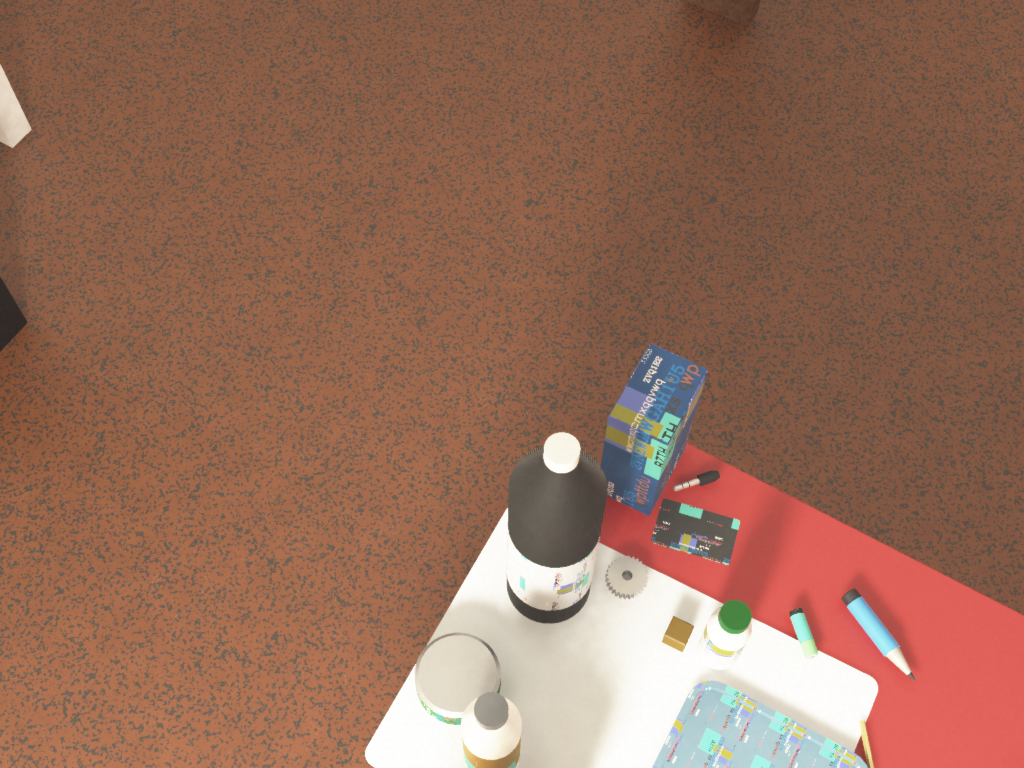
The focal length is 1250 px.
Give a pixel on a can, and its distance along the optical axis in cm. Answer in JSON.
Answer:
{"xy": [455, 675], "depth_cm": 121.9}

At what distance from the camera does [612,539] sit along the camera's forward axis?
52.48 inches

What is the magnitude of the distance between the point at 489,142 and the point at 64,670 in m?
1.26

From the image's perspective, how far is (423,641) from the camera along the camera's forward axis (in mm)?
1977

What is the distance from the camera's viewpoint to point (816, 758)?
121.5 centimetres

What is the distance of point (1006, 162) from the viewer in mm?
2479

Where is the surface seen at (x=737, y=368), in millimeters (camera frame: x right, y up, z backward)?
(403, 28, -2234)

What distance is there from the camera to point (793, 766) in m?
1.21

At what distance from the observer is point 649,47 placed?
262.2 centimetres

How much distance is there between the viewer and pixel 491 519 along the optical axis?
2083mm

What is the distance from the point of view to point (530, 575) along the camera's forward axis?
1.18 m

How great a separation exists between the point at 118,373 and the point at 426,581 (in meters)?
0.68

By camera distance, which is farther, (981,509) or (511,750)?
(981,509)

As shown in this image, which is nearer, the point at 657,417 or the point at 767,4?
the point at 657,417

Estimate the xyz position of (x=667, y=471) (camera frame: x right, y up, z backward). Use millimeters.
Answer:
(164, -92, -1313)

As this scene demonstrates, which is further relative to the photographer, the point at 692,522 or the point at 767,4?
the point at 767,4

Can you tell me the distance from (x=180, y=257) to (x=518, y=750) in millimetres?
1460

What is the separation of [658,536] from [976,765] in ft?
1.25

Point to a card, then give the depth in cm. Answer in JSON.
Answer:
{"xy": [695, 531], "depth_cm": 133.8}
